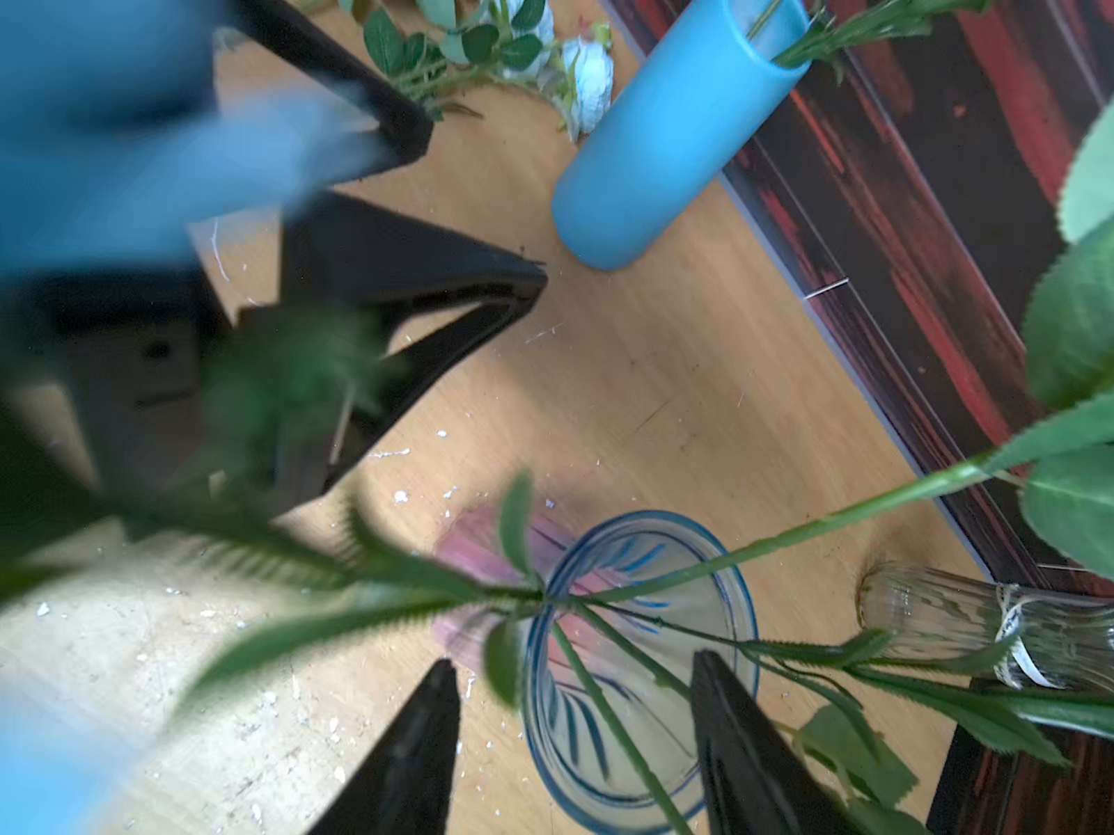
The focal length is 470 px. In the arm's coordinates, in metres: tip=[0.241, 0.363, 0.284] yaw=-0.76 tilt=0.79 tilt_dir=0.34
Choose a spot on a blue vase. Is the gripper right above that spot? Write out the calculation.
Blue vase: pixel (707, 88)
Where the gripper would land: (409, 568)
Offset right in the picture ≈ 0.133 m
Offset up in the picture ≈ 0.277 m
Picture right, in the arm's axes = (cos(yaw), sin(yaw)) = (cos(-0.76), sin(-0.76)) = (0.725, -0.689)
Picture up, in the arm's axes = (-sin(yaw), cos(yaw)) = (0.689, 0.725)
Move = offset right · picture right + offset up · picture up = 0.133 · (0.725, -0.689) + 0.277 · (0.689, 0.725) = (0.287, 0.109) m
Target = tip + move = (0.241, 0.363) + (0.287, 0.109) = (0.528, 0.472) m
Length of the move = √(0.287² + 0.109²) = 0.307 m
Lined up (within 0.02 m)? 0.307 ≥ 0.02, so no
